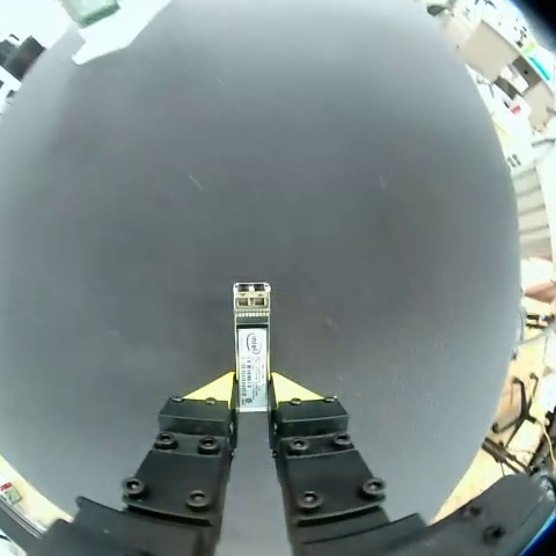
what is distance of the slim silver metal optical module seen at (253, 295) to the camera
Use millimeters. I'd estimate 93 mm.
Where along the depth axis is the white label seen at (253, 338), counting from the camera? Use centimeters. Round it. It's 9 cm away.
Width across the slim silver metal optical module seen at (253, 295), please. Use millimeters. Somewhere near 13 mm.
